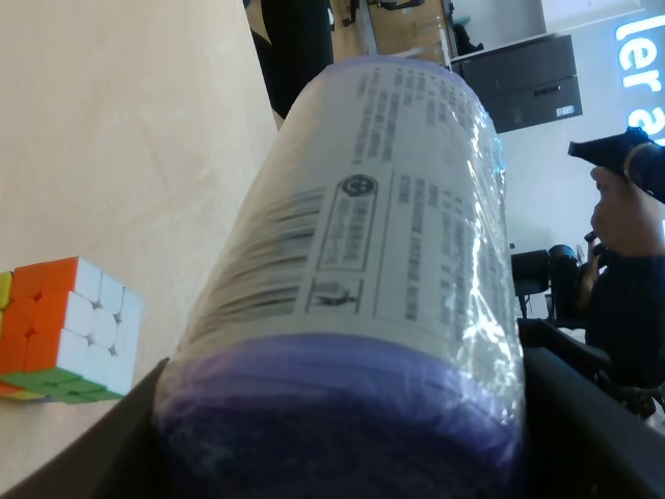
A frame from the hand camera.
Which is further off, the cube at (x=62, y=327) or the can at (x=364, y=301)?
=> the cube
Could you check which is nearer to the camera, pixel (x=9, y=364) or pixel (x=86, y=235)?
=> pixel (x=9, y=364)
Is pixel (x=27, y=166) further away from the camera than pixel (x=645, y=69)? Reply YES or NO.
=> NO
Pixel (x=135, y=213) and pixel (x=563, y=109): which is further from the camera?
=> pixel (x=563, y=109)
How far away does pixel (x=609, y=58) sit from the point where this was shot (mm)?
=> roughly 4086 millimetres
